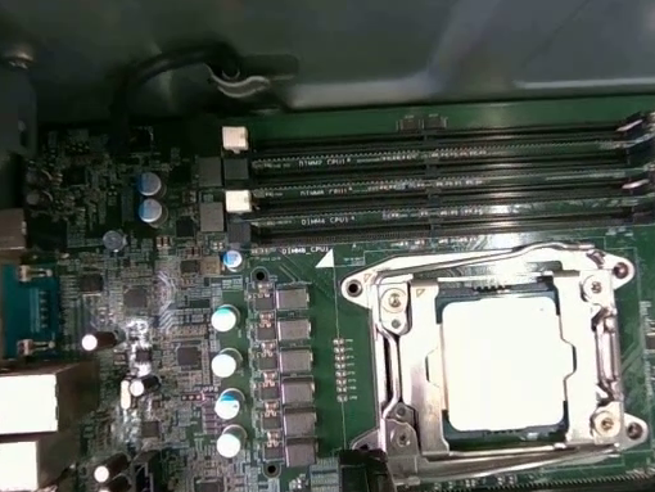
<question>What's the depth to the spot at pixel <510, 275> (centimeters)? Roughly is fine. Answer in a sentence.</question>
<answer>The spot at pixel <510, 275> is at a depth of 17 centimeters.</answer>
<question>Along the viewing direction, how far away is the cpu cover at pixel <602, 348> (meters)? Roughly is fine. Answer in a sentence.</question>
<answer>The cpu cover at pixel <602, 348> sits 0.17 meters from the camera.</answer>
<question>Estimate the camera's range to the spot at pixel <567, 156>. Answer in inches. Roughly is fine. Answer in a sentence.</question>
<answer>The range from the camera to the spot at pixel <567, 156> is 7 inches.</answer>
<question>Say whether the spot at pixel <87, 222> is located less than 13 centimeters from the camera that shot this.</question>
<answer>No.</answer>
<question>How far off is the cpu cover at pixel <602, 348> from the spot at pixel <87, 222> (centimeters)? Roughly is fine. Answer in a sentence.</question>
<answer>Taking depth into account, the spot at pixel <87, 222> and the cpu cover at pixel <602, 348> are 18 centimeters apart.</answer>
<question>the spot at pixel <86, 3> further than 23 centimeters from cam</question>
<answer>No.</answer>
